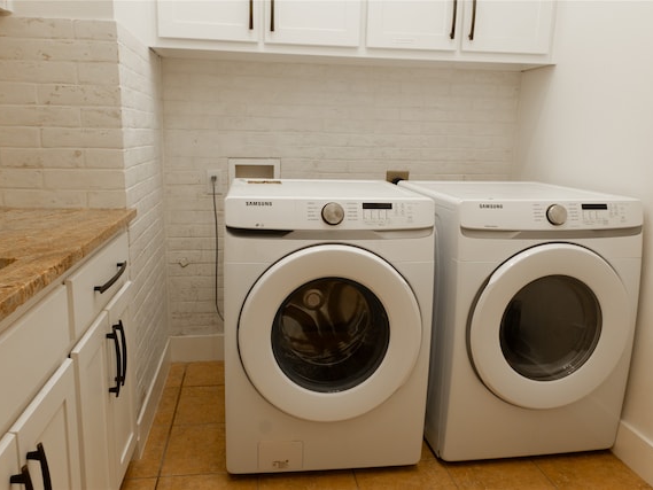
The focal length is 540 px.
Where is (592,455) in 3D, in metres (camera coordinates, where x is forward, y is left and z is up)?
(1.94, -0.95, -0.75)

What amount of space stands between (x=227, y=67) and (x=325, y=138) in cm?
54

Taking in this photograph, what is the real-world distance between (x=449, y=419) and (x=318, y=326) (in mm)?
544

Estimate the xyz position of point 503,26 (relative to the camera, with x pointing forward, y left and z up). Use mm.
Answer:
(2227, -729, 899)

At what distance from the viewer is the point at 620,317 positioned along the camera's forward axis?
175 cm

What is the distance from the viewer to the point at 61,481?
3.53 feet

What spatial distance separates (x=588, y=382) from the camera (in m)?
1.79

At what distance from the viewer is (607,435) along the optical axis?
1911 millimetres

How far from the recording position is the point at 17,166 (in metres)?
1.64

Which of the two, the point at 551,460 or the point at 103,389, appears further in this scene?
the point at 551,460

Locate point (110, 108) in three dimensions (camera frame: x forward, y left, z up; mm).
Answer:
(1635, 660, 418)

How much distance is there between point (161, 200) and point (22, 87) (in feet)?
2.79

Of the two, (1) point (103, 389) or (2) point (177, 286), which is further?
(2) point (177, 286)

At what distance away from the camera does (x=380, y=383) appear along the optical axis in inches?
65.7

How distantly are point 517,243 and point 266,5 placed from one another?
4.20ft

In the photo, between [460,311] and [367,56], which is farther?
[367,56]

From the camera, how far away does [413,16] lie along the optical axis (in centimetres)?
215

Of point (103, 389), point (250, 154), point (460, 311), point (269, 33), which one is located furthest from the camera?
point (250, 154)

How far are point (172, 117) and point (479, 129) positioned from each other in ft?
4.76

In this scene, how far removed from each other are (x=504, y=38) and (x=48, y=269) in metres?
1.98

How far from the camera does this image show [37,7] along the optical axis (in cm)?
155

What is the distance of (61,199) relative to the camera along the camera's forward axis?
5.50 ft

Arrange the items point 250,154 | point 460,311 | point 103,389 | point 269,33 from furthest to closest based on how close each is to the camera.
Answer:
point 250,154
point 269,33
point 460,311
point 103,389
